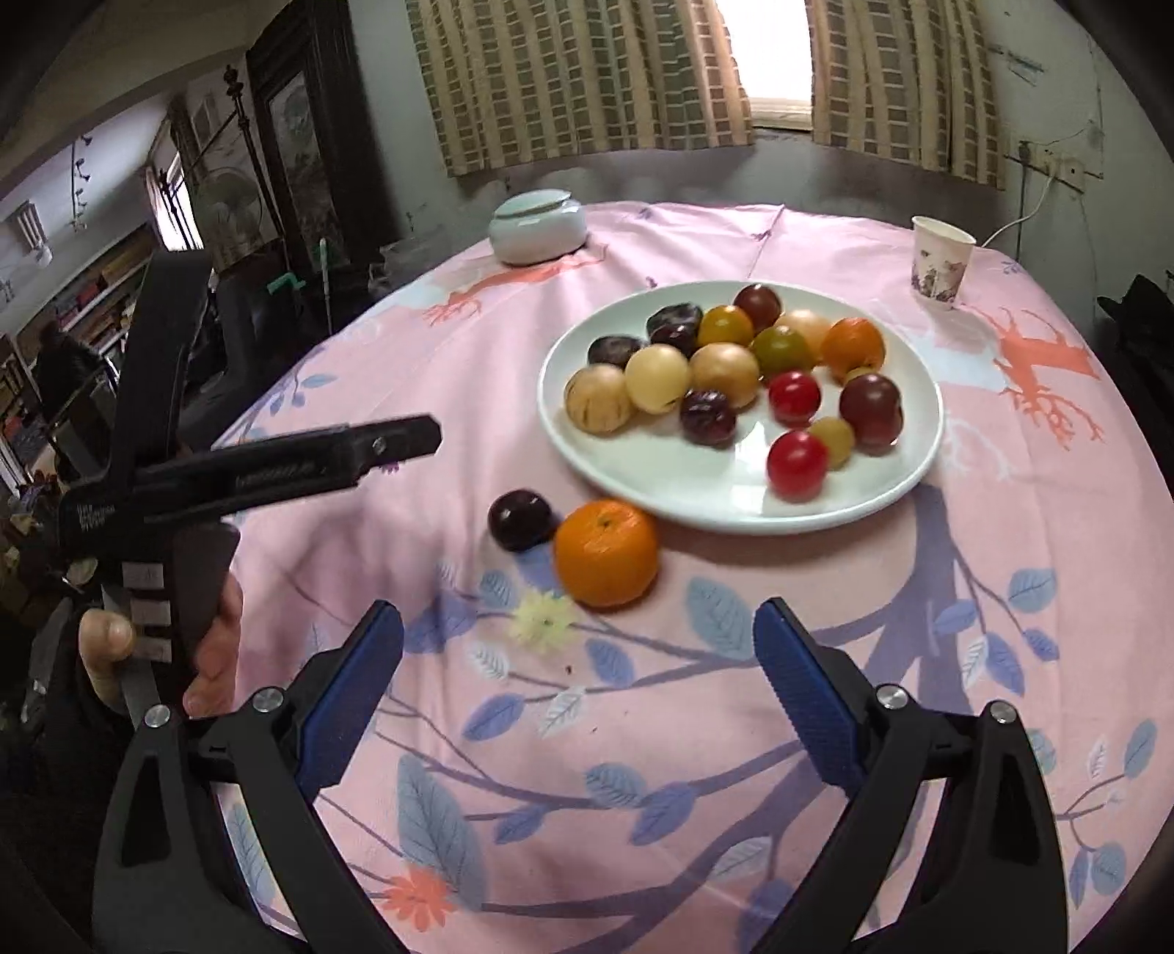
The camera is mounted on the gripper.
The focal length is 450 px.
Question: Suppose the robot spins its wrist half a turn around the camera's viewing axis. Would the dark red fruit at <792, 395> then appear left or right of the orange at <605, 548>?
Answer: Left

Question: If you listed the objects in the order a Hebrew reader scans a line, which comes first, the tomato at <797, 461> or the orange at <605, 548>?
Answer: The tomato

Question: Facing the lens head-on, would the dark red fruit at <792, 395> be off to your left or right?
Answer: Left

